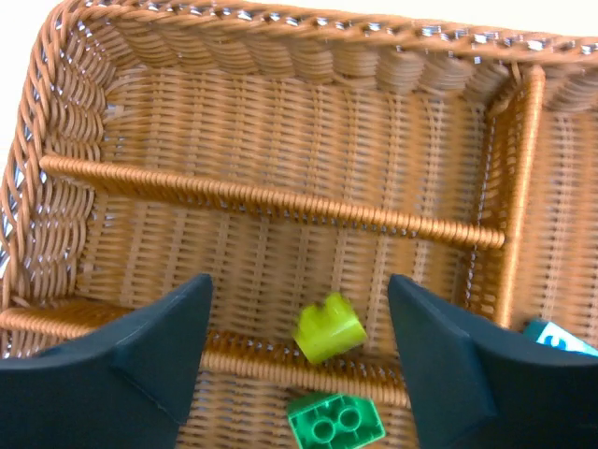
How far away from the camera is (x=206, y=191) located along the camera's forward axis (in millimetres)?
192

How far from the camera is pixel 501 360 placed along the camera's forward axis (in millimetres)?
66

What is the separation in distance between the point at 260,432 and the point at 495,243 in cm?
18.0

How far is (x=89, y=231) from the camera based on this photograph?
25.1 cm

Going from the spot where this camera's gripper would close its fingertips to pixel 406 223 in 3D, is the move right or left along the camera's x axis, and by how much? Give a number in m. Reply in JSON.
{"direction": "right", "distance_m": 0.052}

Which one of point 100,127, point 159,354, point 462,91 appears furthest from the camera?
point 100,127

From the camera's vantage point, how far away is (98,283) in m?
0.25

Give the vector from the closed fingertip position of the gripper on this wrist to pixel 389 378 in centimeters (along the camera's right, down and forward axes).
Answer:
(4.7, 5.8, 4.6)

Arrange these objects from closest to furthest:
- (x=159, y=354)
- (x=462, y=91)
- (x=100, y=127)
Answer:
(x=159, y=354)
(x=462, y=91)
(x=100, y=127)

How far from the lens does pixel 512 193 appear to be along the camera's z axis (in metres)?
0.18

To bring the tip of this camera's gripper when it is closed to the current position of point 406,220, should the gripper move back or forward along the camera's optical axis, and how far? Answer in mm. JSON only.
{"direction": "forward", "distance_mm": 32}

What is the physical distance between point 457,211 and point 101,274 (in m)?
0.24

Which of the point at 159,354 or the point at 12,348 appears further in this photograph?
the point at 12,348

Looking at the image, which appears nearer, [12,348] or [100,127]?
[12,348]

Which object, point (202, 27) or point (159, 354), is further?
point (202, 27)

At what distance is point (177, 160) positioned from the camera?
9.85 inches

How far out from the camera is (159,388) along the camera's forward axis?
9.5cm

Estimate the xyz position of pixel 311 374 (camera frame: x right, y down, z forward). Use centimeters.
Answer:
(0.3, 7.2, 18.1)

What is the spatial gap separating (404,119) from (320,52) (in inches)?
2.71

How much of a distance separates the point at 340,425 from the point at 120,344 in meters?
0.16

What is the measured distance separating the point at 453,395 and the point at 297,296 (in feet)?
0.51

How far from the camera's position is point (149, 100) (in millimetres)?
255

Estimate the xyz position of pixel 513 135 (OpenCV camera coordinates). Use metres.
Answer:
(0.109, -0.049, 0.191)

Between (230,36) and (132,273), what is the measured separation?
0.534 ft

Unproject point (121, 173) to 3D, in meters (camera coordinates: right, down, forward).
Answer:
(-0.098, -0.030, 0.195)

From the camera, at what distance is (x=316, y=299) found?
0.769 feet

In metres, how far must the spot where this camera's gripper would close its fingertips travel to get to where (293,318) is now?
0.09
